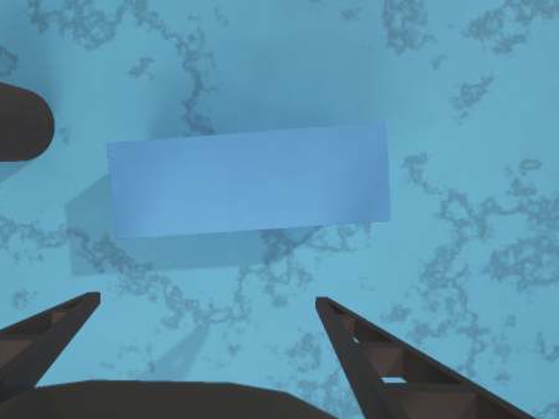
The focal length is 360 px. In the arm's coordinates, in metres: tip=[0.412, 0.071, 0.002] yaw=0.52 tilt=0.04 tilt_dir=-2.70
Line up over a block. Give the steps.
Block: pixel (250, 181)
Where the gripper would land: (222, 250)
Error right in the image ≈ 0.016 m
Error up in the image ≈ 0.048 m
Image right, in the arm's axes = (cos(yaw), sin(yaw)) = (cos(0.52), sin(0.52)) = (0.868, 0.497)
Image up, in the arm's axes = (-sin(yaw), cos(yaw)) = (-0.497, 0.868)
Move = error right × image right + error up × image up = 0.016 × (0.868, 0.497) + 0.048 × (-0.497, 0.868) = (-0.010, 0.050) m
Target = tip + move = (0.412, 0.071) + (-0.010, 0.050) = (0.402, 0.121) m
Distance to move = √((-0.010)² + 0.050²) = 0.051 m
Lined up before the move (within 0.02 m)? 0.051 ≥ 0.02, so no
